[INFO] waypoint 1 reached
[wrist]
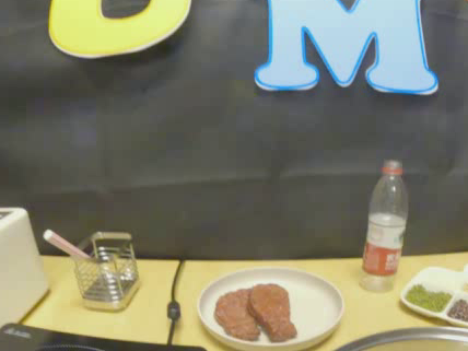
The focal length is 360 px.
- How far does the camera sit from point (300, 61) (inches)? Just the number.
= 25.2
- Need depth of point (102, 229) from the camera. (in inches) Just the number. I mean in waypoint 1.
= 27.4
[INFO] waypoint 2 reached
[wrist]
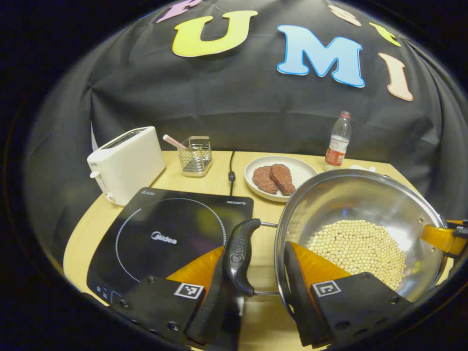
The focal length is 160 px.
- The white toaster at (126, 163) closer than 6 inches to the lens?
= no
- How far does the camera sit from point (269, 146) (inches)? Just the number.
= 24.0
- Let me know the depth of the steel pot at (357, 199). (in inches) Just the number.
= 8.0
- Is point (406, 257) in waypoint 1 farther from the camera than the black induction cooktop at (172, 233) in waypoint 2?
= yes
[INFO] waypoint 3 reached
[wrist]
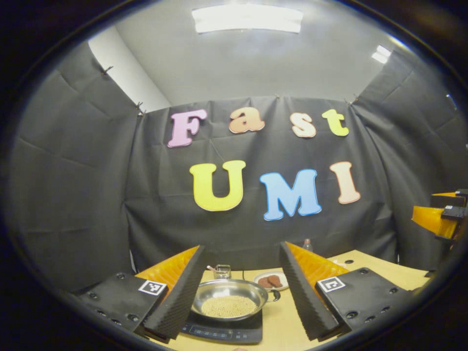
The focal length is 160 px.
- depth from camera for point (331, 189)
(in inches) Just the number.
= 35.4
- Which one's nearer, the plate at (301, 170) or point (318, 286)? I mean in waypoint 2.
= point (318, 286)
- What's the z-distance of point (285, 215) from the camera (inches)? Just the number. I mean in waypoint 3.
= 35.4
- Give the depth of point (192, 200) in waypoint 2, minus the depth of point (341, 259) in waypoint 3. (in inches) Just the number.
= -13.8
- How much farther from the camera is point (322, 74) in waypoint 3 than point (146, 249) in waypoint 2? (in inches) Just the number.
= 60.2
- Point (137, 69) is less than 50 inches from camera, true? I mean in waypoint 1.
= yes
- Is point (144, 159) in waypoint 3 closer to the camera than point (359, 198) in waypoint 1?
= no
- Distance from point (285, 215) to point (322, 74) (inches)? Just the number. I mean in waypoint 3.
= 102.6
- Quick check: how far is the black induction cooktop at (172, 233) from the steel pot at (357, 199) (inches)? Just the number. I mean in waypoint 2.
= 13.0
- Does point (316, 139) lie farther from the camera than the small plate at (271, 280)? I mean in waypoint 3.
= yes
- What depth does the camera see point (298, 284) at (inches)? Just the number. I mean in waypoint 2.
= 2.6
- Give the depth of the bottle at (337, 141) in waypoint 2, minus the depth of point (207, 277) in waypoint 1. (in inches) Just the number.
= -9.0
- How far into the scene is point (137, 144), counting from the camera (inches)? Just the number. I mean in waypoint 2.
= 14.8
